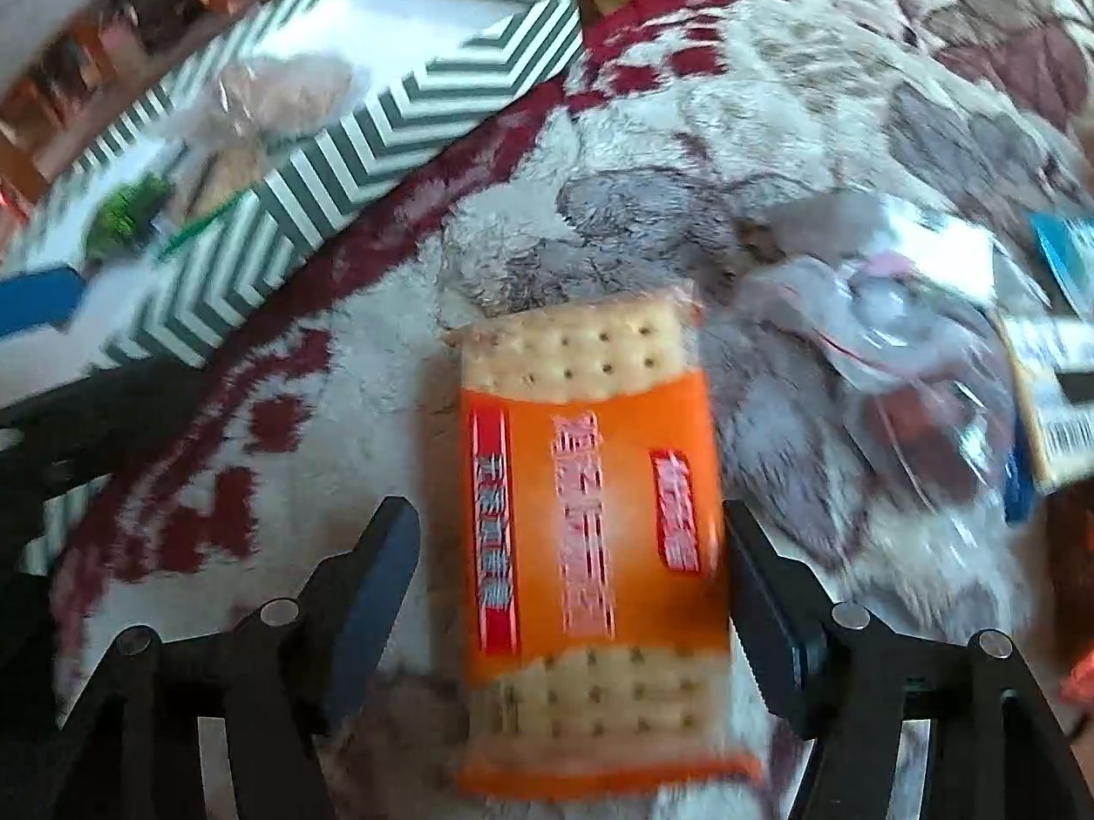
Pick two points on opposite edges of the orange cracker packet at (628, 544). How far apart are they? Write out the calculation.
True size ≈ 5.2 cm
Opposite edges: (466, 566), (722, 532)
Size in pixels = √((722 - 466)² + (566 - 532)²) = 258 px
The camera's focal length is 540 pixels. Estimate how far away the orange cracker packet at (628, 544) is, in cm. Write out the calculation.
Depth = focal length · true size / size in pixels = 540 · 5.2 / 258 = 10.9 cm
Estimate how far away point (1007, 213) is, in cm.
16.7
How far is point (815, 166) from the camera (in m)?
0.179
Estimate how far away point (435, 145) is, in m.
0.182
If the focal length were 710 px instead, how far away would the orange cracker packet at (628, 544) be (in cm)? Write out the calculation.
Depth = focal length · true size / size in pixels = 710 · 5.2 / 258 = 14.3 cm
